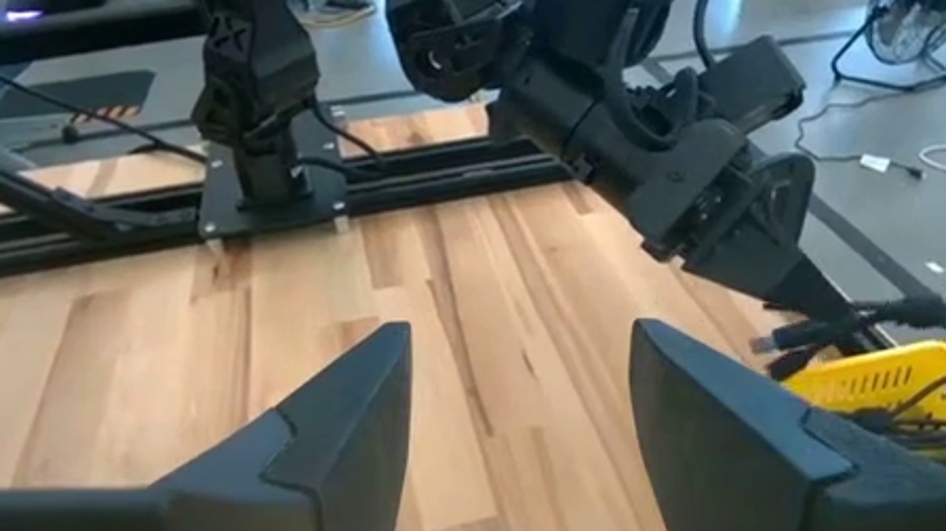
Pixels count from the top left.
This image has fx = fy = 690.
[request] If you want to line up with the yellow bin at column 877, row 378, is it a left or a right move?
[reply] With the gripper as reference, the yellow bin at column 877, row 378 sits to the right.
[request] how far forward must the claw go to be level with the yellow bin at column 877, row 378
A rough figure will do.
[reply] Along where the gripper points, the separation between its tips and the yellow bin at column 877, row 378 is 23 cm.
